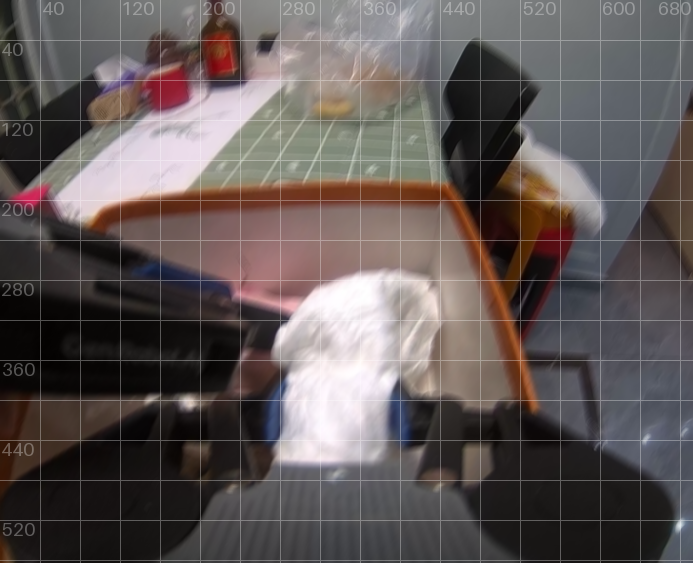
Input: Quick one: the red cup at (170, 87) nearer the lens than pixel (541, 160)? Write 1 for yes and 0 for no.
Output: 1
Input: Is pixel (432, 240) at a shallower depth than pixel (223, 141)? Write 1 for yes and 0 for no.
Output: 1
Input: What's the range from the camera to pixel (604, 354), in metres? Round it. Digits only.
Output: 1.04
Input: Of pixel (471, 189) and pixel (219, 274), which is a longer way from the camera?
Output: pixel (471, 189)
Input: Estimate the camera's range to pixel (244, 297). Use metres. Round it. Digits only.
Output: 0.22
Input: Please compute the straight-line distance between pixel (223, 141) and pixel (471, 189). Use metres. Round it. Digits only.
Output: 0.37
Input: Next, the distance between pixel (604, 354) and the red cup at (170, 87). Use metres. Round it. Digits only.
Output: 1.58
